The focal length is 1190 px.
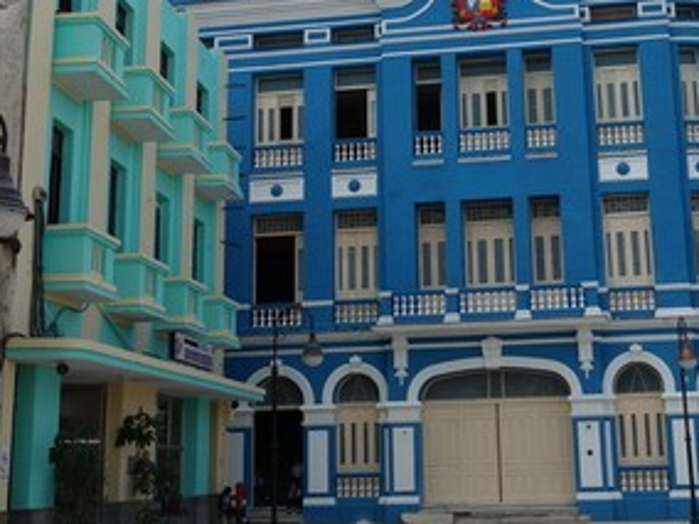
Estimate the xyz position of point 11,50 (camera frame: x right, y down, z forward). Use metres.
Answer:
(-5.29, -3.33, 18.87)

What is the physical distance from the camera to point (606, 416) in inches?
1196

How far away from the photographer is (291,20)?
34.0m

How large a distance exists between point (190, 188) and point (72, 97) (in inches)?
255

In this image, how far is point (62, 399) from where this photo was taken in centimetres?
2290

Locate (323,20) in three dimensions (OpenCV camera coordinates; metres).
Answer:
(-0.74, -6.91, 33.88)

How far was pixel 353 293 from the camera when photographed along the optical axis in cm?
3292

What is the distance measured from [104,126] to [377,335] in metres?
12.4

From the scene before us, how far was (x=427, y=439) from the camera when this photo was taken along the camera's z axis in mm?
31715

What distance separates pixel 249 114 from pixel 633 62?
10.9 m

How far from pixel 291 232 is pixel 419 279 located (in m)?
4.04

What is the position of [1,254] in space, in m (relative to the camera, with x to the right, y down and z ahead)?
(-5.22, -0.13, 18.33)

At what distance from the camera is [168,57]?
2642cm

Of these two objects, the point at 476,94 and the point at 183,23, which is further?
the point at 476,94

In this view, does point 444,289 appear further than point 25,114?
Yes

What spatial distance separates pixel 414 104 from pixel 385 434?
9.04 m

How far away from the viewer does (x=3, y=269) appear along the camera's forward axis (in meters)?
18.4

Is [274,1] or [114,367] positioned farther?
[274,1]

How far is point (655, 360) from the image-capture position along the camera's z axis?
3046 centimetres

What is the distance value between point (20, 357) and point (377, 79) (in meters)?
17.4

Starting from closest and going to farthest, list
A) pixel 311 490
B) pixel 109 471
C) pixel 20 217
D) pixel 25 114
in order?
pixel 20 217
pixel 25 114
pixel 109 471
pixel 311 490

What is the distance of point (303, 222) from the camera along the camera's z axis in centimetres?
3334

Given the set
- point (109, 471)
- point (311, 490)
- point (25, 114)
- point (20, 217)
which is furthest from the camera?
point (311, 490)
